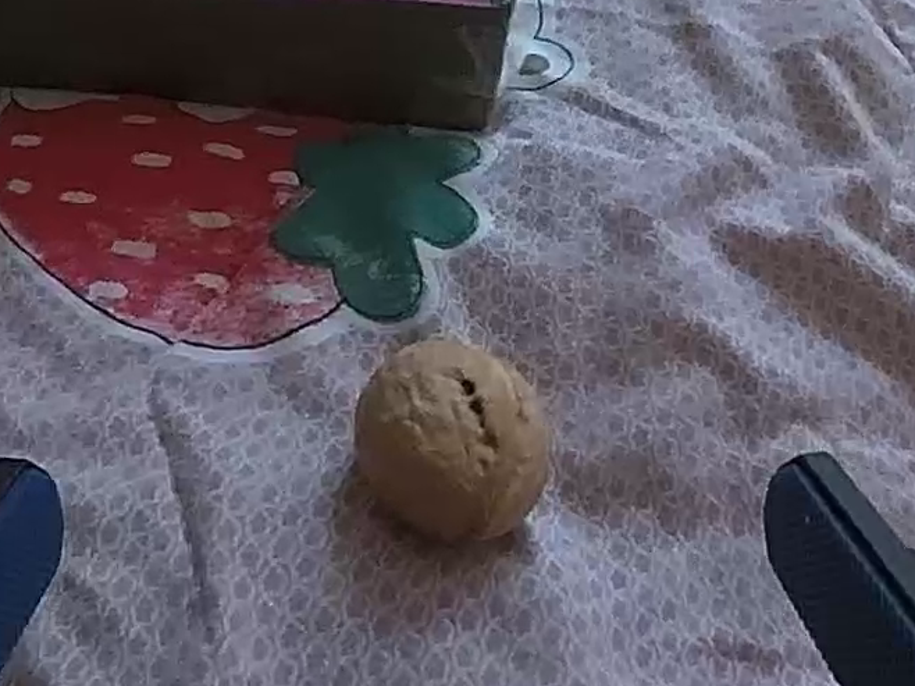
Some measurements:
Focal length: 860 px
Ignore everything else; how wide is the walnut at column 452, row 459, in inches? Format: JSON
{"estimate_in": 1.3}
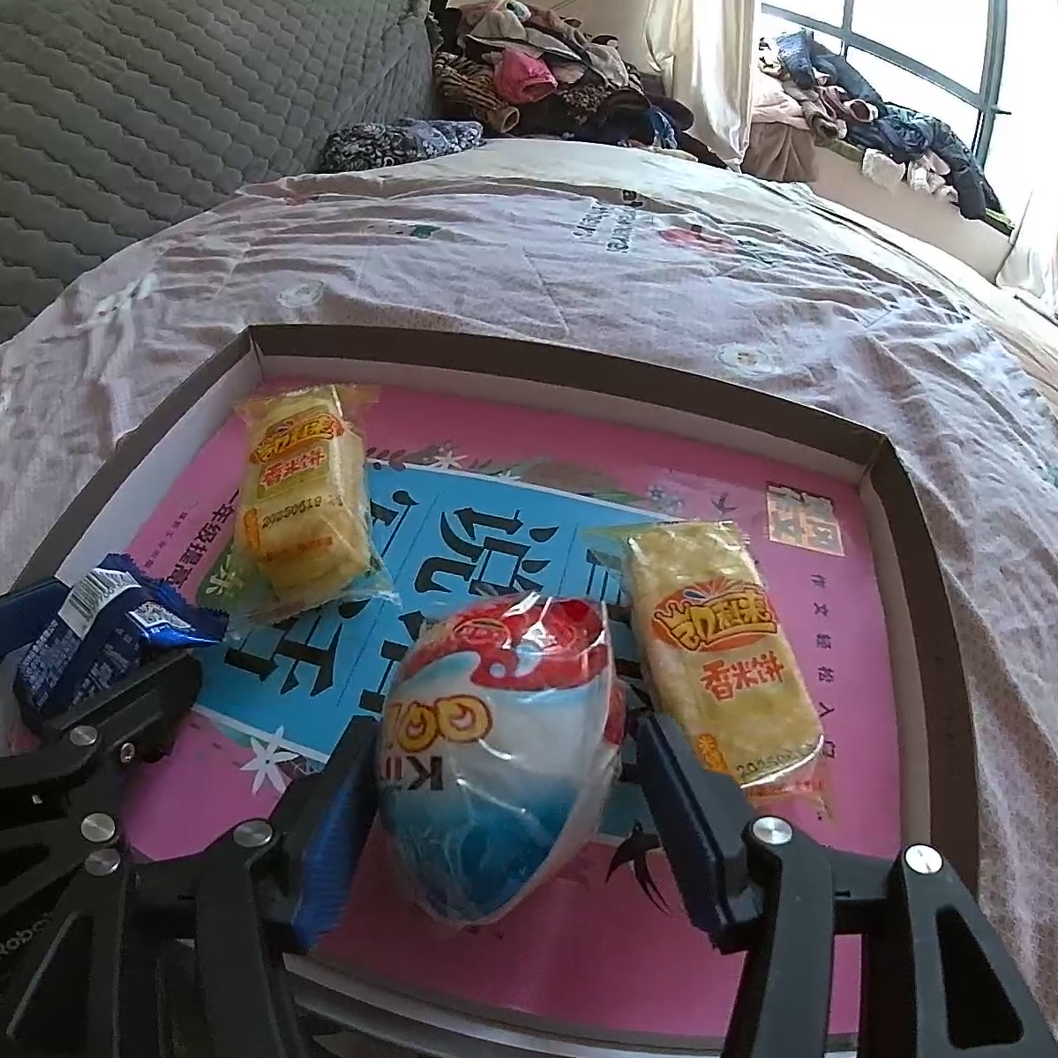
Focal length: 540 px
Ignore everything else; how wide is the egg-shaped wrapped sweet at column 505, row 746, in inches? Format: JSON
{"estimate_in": 1.8}
